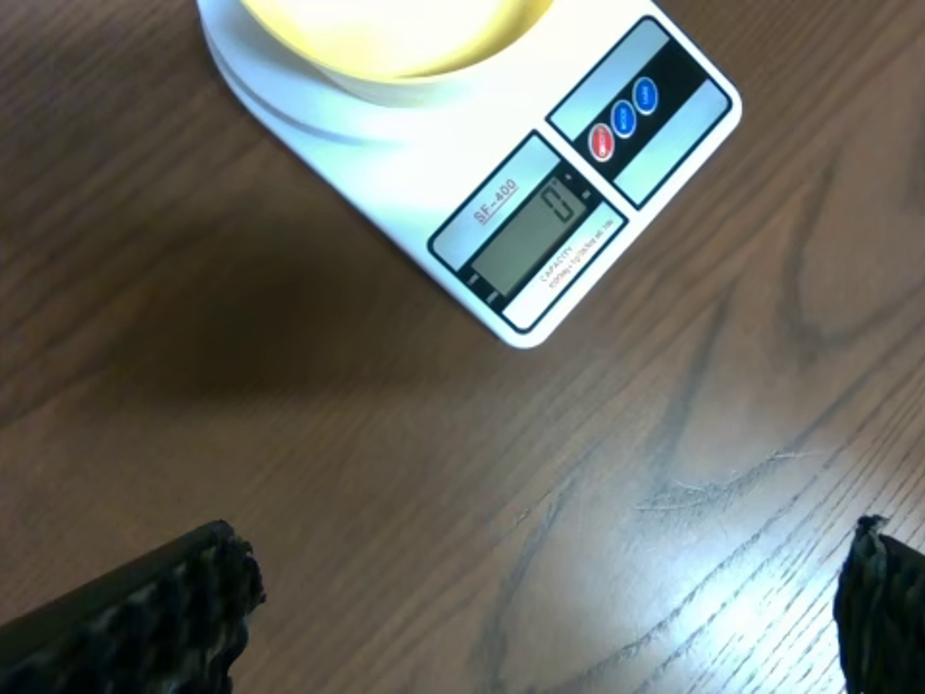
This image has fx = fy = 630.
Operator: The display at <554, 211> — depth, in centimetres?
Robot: approx. 26.3 cm
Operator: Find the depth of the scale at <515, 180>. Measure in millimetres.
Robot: approx. 260 mm
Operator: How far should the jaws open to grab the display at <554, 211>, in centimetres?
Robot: approx. 2.0 cm
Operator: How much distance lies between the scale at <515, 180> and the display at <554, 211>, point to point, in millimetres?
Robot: approx. 20 mm
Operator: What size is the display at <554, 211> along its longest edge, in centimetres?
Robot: approx. 5.1 cm
